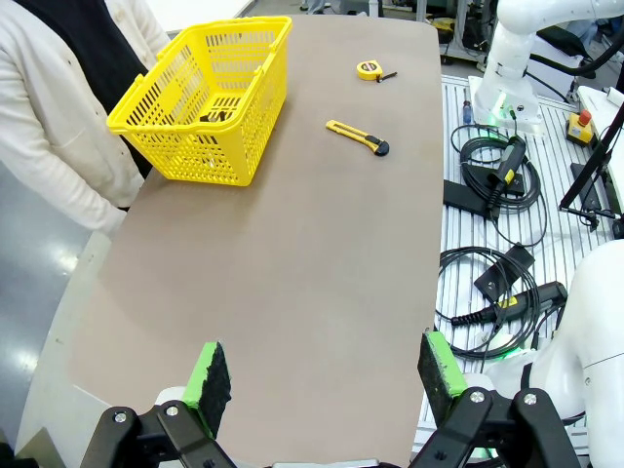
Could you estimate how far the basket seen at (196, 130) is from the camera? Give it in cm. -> 47.6 cm.
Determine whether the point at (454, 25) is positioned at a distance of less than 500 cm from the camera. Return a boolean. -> True
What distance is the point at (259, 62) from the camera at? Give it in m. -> 0.712 m.
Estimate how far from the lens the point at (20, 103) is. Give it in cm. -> 43.4 cm.
